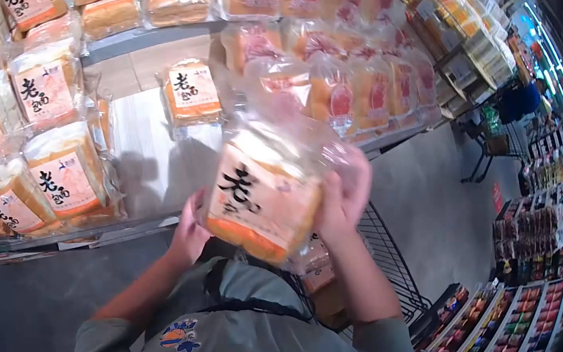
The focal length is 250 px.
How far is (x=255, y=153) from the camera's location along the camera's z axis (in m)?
0.297

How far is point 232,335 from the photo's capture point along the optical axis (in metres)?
0.262

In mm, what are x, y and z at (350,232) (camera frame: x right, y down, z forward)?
(92, 74, 309)

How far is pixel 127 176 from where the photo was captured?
0.593 meters

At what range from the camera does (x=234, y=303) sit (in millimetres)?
355

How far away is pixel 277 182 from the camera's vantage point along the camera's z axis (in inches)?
10.48

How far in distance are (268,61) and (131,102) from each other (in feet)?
1.574

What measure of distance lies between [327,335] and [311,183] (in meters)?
0.223

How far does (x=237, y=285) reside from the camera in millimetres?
406

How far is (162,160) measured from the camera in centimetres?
63.7

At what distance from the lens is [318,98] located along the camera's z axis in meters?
0.530

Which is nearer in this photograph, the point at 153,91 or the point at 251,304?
the point at 251,304

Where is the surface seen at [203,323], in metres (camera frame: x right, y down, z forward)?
(-0.094, 0.201, 0.275)

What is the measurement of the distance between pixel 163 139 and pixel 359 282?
62.7 cm

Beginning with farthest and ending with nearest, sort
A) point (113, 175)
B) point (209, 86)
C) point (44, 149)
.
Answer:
point (209, 86), point (113, 175), point (44, 149)

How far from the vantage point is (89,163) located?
401 millimetres

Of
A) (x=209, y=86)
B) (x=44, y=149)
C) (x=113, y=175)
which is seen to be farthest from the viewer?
(x=209, y=86)

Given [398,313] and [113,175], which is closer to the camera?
[398,313]

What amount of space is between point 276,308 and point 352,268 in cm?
14.4

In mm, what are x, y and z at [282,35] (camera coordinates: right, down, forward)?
(19, -356, 554)

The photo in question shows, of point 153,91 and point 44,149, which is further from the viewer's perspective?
point 153,91

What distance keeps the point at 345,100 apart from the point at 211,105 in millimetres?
358

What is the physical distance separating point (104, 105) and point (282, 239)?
610mm
